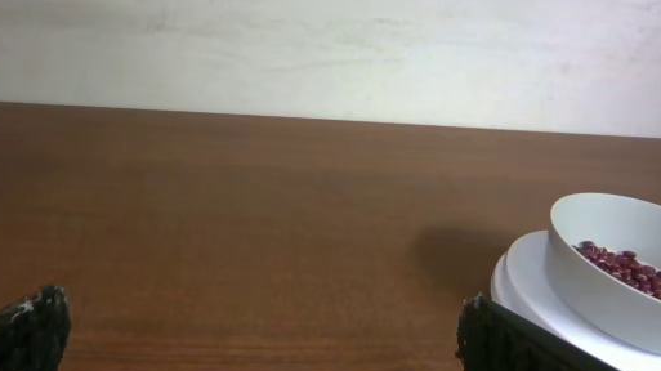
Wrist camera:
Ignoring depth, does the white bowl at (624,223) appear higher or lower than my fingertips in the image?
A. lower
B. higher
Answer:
B.
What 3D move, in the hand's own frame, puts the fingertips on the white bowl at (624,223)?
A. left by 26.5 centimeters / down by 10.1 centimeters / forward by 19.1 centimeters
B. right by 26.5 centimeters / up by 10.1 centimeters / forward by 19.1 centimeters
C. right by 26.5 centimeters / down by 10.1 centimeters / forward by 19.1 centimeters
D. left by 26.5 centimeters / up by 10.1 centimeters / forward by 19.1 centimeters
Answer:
C.
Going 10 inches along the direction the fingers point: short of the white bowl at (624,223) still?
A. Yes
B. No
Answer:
B.
